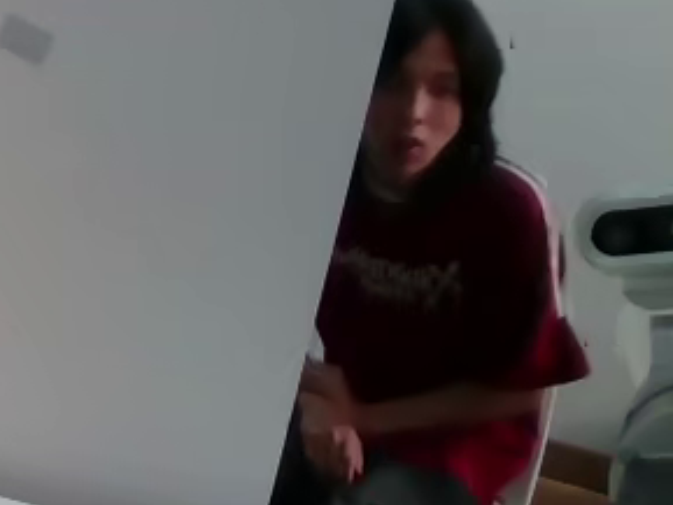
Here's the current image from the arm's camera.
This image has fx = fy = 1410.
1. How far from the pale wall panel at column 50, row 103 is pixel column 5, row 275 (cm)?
It comes to 10.7 cm.
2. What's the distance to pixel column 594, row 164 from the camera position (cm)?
Around 290.6 cm.
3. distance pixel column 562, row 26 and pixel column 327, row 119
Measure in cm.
208.6 cm or so.
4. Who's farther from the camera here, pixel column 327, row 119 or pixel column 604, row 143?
Pixel column 604, row 143 is more distant.
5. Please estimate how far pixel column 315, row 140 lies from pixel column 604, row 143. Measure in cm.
212.7 cm
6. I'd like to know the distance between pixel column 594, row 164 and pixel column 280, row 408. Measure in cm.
My estimate is 212.1 cm.
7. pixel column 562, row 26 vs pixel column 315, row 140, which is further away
That's pixel column 562, row 26.
